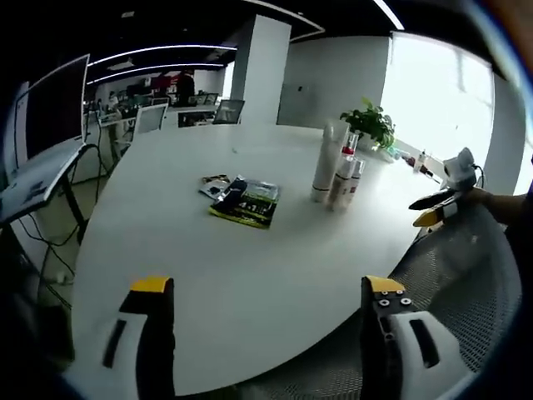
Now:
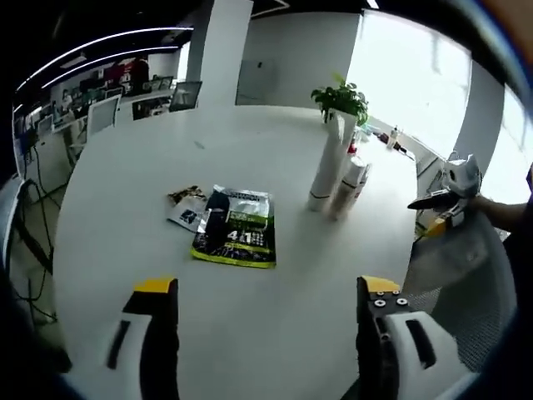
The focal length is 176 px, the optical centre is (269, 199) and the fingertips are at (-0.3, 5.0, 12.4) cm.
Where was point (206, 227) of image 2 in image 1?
[225, 198]
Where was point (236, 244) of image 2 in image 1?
[243, 210]
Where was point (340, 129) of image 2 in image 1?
[332, 131]
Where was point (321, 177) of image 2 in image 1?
[319, 171]
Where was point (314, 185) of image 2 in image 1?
[315, 179]
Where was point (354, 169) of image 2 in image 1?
[346, 164]
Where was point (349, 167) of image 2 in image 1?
[342, 163]
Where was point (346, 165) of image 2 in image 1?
[340, 162]
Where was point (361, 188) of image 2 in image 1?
[356, 184]
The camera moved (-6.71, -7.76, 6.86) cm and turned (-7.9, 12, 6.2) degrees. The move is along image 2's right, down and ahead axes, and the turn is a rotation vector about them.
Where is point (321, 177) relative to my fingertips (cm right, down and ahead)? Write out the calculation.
Match in image 1: (319, 171)
Lens distortion: small
Without the rotation = (319, 171) rotated by (7.9, -12, -6.2) degrees = (277, 143)
Disparity in x = 277 - 321 = -44 px
Pixels from centre = 277 - 269 = 8 px
Depth = (focal length · move right - pixels from centre · move ahead) / disparity = (176 · (-6.71) - 8 · 6.86) / (-44) = (-1180.96 - 54.88) / (-44) = -1235.84 / (-44) = 28.1 cm
Right of the camera ≈ 8.5 cm
Down from the camera ≈ -3.8 cm
Offset = (right, down, depth) - fingertips = (8.5, -3.8, 28.1) - (-0.3, 5.0, 12.4) = (8.8, -8.8, 15.7) cm
Between the fingers? no
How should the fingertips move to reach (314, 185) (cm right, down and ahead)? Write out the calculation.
Match in image 1: (315, 179)
Lens distortion: small
Without the rotation = (315, 179) rotated by (7.9, -12, -6.2) degrees = (274, 152)
Disparity in x = 274 - 314 = -40 px
Pixels from centre = 274 - 269 = 5 px
Depth = (focal length · move right - pixels from centre · move ahead) / disparity = (176 · (-6.71) - 5 · 6.86) / (-40) = (-1180.96 - 34.3) / (-40) = -1215.26 / (-40) = 30.4 cm
Right of the camera ≈ 8.0 cm
Down from the camera ≈ -2.6 cm
Offset = (right, down, depth) - fingertips = (8.0, -2.6, 30.4) - (-0.3, 5.0, 12.4) = (8.3, -7.6, 18.0) cm
Between the fingers? no
